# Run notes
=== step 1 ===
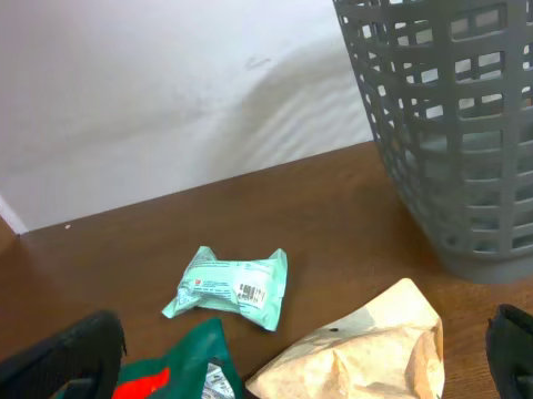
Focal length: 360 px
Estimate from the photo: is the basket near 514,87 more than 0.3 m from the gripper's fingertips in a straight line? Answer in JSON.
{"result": false}
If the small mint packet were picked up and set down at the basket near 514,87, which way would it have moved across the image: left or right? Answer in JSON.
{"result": "right"}
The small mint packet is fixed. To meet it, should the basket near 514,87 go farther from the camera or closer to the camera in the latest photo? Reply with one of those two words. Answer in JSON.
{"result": "farther"}
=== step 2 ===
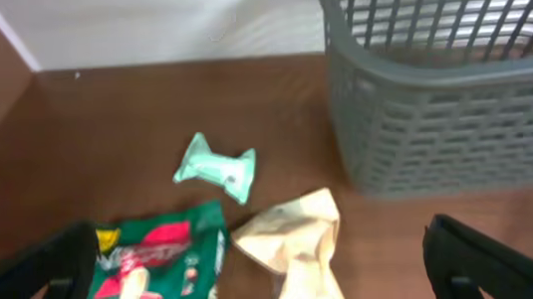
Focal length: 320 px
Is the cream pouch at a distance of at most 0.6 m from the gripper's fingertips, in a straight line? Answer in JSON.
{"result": true}
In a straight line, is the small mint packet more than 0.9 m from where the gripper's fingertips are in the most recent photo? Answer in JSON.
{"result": false}
